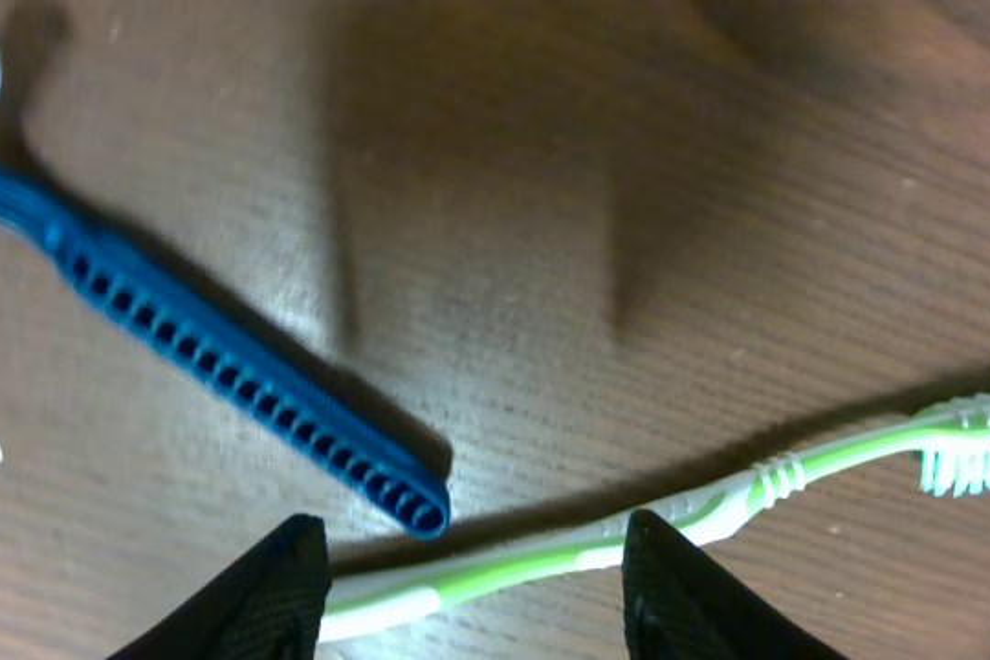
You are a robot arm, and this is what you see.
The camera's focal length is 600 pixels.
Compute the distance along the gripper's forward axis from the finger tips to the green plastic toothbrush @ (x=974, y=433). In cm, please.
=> 2.8 centimeters from the fingertips.
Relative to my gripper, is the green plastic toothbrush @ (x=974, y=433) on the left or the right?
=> For the green plastic toothbrush @ (x=974, y=433), it's right.
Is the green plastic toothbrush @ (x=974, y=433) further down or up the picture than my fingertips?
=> The green plastic toothbrush @ (x=974, y=433) is further up in the picture.
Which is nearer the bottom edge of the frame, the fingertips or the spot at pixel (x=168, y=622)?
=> The spot at pixel (x=168, y=622) is nearer the bottom of the frame than the fingertips.
